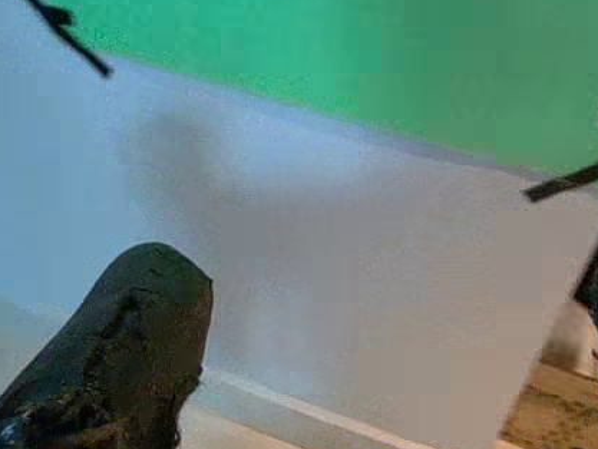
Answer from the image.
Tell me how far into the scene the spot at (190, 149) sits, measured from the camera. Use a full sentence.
From the lens, the spot at (190, 149) is about 63.4 centimeters away.
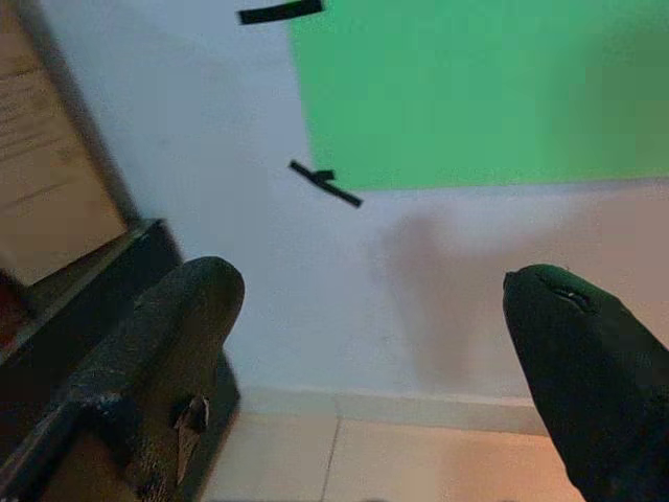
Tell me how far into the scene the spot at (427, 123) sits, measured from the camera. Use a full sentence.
From the lens, the spot at (427, 123) is about 53.7 centimeters away.
